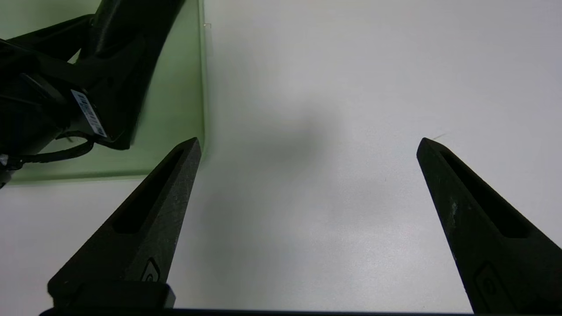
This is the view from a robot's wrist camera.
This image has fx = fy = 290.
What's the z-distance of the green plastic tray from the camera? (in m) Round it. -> 0.26 meters.
